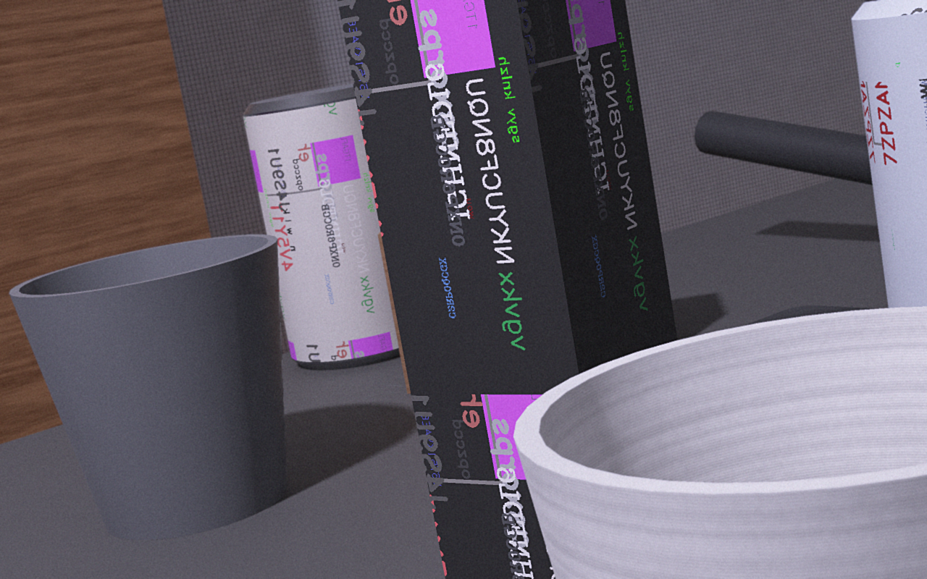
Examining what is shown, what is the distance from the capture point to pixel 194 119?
9.805ft

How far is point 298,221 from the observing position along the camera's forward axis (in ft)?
2.20

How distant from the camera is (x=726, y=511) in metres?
0.15

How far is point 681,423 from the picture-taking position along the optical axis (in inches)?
8.18

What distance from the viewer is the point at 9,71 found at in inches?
66.26

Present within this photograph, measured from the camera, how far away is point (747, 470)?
21.1cm

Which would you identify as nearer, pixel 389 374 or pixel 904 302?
pixel 904 302

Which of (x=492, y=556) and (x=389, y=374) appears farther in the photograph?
(x=389, y=374)

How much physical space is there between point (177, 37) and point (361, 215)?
7.846ft

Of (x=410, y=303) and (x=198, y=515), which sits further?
(x=198, y=515)

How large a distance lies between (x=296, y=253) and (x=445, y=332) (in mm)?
369

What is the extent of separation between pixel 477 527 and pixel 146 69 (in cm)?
154.0

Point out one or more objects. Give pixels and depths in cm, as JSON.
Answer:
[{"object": "cup", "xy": [168, 380], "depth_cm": 46.7}]

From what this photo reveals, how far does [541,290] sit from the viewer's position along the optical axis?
0.30m

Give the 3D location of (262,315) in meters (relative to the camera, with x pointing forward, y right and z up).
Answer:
(0.485, -0.064, -0.008)

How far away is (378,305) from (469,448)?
1.189 feet

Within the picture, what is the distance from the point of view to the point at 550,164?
29.1 cm

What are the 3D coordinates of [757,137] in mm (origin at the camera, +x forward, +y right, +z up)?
(737, 142, 73)
